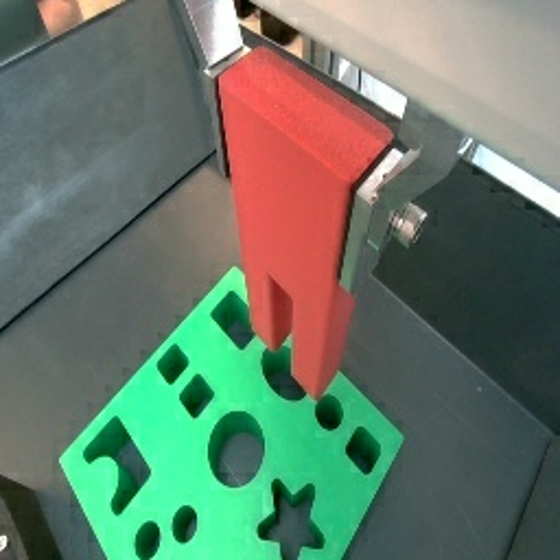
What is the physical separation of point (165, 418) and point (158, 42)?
43.1 cm

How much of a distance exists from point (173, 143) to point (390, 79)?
0.515 meters

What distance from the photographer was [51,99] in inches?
18.02

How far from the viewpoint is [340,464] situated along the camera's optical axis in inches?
11.82

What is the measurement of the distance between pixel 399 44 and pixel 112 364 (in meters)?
0.412

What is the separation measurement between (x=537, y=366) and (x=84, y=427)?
47.5 cm

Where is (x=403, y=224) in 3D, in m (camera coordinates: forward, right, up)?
(0.106, 0.041, 0.013)

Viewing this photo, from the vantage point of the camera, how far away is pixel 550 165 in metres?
0.062

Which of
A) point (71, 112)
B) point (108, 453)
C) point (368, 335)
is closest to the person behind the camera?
point (108, 453)

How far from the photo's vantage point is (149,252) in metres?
0.475

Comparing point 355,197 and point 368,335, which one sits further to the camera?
point 368,335

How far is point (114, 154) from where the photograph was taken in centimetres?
49.7

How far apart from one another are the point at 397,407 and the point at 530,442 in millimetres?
135

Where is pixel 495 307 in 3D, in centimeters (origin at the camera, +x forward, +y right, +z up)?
(34.3, 22.5, -2.1)

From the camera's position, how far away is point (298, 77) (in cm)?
11.8

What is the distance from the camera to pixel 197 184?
0.532 metres

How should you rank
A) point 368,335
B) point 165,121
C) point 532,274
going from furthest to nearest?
point 165,121 > point 368,335 > point 532,274

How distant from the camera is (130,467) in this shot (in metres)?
0.349

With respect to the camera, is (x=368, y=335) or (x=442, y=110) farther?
(x=368, y=335)

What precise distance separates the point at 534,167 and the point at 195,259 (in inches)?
17.06

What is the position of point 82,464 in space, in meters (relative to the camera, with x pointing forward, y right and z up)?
(0.307, -0.174, -0.126)

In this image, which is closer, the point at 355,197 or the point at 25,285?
the point at 355,197

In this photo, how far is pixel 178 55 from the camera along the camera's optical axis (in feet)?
1.770
